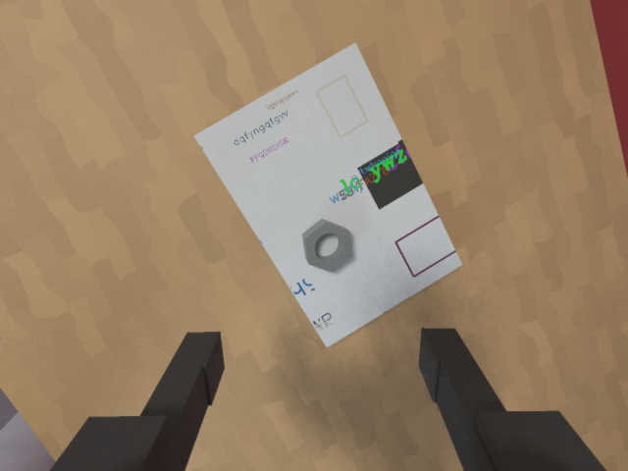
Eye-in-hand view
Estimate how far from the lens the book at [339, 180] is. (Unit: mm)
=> about 271 millimetres
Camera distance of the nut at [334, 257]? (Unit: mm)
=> about 271 millimetres
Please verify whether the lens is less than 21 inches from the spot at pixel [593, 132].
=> yep
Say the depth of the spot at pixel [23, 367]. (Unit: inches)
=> about 11.2 inches
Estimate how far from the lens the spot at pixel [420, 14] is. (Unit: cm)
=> about 28.2 centimetres
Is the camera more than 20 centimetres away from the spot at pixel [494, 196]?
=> yep
